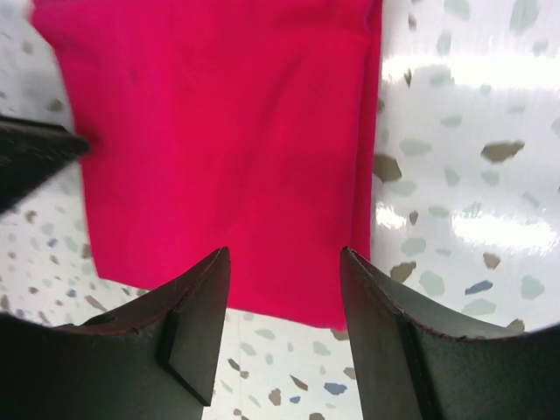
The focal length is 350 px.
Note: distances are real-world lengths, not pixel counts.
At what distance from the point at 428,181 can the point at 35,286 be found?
414 millimetres

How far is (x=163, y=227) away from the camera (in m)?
0.252

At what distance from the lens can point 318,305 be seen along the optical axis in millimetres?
222

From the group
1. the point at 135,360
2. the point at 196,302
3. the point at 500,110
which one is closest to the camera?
the point at 135,360

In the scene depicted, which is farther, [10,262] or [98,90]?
[10,262]

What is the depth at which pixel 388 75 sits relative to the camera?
192 mm

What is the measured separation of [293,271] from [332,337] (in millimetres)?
77

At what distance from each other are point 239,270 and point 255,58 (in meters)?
0.134

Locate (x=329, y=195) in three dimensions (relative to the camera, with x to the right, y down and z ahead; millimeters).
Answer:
(25, -12, 202)

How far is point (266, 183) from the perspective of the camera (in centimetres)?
21.2

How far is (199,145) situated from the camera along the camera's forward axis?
22.0 centimetres

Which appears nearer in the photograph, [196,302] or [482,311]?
[196,302]

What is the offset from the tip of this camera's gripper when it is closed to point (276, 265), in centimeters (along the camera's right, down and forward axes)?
(-0.6, 1.5, 7.5)

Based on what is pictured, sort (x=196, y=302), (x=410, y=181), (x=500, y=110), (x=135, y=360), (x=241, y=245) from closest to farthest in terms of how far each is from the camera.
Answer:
1. (x=135, y=360)
2. (x=196, y=302)
3. (x=500, y=110)
4. (x=410, y=181)
5. (x=241, y=245)

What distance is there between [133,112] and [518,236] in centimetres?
25.1

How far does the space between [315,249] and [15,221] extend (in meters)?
0.330

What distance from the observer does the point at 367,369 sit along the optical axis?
3.93 inches

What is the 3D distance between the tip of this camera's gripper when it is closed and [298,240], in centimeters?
6.6

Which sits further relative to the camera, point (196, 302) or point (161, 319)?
point (196, 302)

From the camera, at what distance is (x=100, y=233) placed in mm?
280

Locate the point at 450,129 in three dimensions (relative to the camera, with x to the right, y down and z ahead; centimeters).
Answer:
(9.1, -4.8, 19.0)

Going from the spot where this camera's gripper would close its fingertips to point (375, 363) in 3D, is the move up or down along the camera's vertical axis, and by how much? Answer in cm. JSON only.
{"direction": "down", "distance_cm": 2.1}

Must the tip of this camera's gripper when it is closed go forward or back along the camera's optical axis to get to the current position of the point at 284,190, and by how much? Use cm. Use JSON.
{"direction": "forward", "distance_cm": 6.0}

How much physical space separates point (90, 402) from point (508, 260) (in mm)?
220

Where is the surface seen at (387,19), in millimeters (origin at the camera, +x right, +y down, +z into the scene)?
(54, -106, 184)

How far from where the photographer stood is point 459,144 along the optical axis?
191mm

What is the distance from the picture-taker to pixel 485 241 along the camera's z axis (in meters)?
0.203
